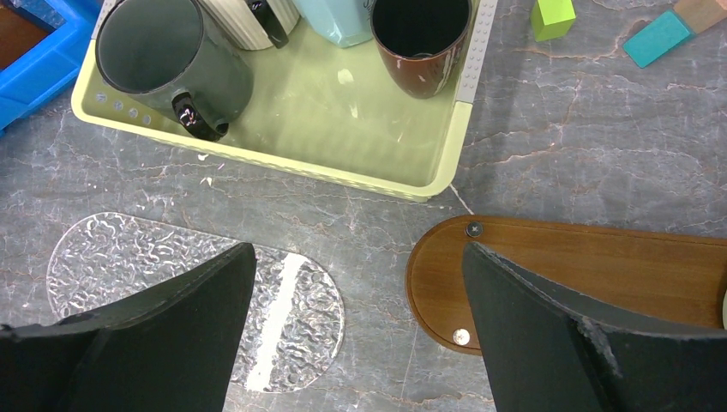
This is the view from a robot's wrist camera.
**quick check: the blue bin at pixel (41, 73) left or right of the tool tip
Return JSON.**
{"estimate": "left"}

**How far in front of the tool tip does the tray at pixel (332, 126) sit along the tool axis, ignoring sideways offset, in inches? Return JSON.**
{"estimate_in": 7.2}

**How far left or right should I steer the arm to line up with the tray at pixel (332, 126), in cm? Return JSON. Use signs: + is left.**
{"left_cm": 2.5}

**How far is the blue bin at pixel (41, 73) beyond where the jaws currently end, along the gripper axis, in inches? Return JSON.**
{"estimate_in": 9.1}

